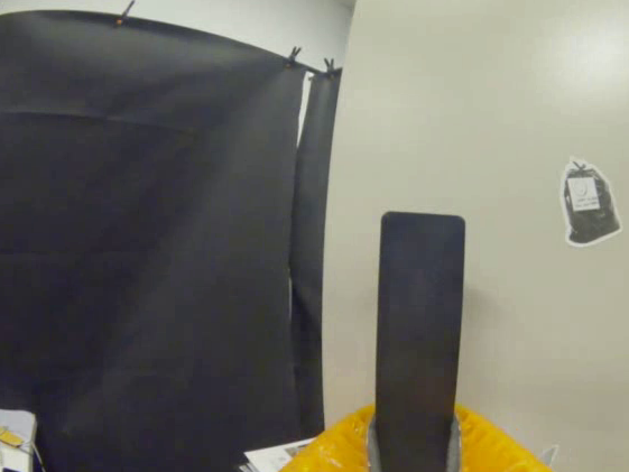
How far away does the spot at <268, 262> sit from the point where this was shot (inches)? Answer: The spot at <268, 262> sits about 32.7 inches away.
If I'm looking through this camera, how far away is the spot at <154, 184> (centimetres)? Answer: 70.2 centimetres or so.
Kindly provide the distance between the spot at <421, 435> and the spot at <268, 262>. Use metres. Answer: approx 0.737 metres
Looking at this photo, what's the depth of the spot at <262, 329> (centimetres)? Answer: Somewhere near 78.7 centimetres.
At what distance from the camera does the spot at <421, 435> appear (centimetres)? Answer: Around 10.7 centimetres.
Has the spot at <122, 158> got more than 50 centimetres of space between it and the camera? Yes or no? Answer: Yes
